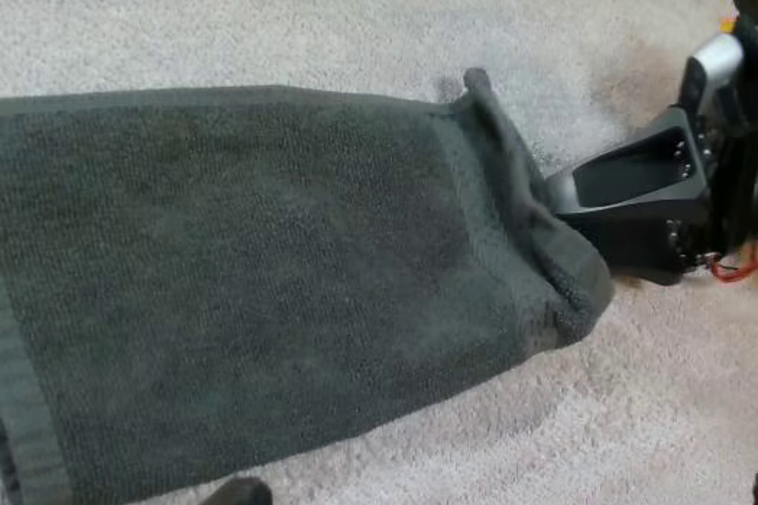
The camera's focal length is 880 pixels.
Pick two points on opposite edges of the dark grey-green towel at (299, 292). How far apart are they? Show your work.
Actual span ≈ 15.1 cm
Edges: (287, 88), (309, 449)
Span in the image = √((309 - 287)² + (449 - 88)²) = 362 px
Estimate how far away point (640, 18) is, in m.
0.581
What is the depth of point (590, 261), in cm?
39.9
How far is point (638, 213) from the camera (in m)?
0.386
